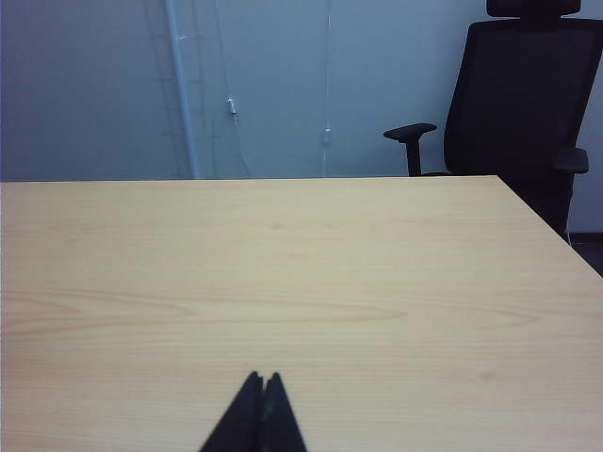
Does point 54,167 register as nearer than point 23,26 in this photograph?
No

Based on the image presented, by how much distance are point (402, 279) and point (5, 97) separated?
2073mm

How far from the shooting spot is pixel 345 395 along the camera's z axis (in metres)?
0.31

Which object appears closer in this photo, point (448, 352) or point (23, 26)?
point (448, 352)

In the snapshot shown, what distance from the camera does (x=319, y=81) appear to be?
177.9 cm

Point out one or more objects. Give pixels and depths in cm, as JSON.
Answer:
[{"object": "chair", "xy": [523, 104], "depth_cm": 144.2}, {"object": "table", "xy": [284, 283], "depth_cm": 44.1}]

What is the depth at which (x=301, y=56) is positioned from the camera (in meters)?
1.74

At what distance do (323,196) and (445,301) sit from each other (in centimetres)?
30.2

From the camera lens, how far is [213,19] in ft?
5.58

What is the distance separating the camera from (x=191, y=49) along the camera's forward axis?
175.4 cm

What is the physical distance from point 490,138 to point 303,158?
0.78m

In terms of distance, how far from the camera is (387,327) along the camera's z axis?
0.37m

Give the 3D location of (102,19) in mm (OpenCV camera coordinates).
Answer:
(-808, -812, 1699)

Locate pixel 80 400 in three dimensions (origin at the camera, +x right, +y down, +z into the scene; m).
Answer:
(-0.164, 0.128, 0.312)

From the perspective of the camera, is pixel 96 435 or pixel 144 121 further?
pixel 144 121

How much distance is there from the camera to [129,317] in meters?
0.40

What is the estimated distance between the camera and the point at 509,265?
0.46 m

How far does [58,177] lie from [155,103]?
1.999ft
